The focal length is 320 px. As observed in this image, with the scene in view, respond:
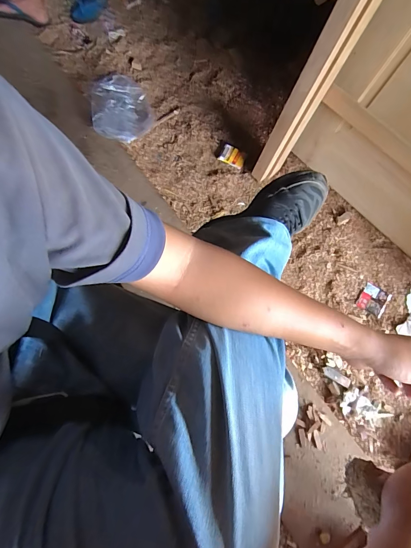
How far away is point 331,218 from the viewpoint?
1.085 m

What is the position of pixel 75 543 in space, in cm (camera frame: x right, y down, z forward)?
(-10.5, 21.8, 25.9)

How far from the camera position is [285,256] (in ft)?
1.661

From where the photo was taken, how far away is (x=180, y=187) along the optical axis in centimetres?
111.0

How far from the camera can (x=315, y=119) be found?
96.2cm

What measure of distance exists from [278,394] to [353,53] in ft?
2.728

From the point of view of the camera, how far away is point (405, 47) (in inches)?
28.98

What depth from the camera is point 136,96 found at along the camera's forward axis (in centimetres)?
117.1

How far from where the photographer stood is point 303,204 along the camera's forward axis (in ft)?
1.830

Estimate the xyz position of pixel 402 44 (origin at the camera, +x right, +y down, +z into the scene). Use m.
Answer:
(0.451, -0.525, 0.733)

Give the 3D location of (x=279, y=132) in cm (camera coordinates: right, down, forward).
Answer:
(22.6, -43.1, 97.5)

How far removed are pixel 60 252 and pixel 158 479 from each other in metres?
0.223

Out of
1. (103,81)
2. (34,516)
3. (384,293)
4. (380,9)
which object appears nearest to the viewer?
(34,516)

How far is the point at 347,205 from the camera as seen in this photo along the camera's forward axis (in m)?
1.119

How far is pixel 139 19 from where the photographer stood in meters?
1.331

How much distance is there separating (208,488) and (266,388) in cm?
11.8

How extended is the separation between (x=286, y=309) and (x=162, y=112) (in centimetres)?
109.9

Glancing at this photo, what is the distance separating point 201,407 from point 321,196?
0.441 meters

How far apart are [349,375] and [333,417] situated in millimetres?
132

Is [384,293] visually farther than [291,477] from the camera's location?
Yes

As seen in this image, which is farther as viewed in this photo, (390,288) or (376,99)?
(390,288)

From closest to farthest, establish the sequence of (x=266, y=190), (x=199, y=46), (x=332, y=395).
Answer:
(x=266, y=190)
(x=332, y=395)
(x=199, y=46)

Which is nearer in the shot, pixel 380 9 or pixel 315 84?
pixel 380 9
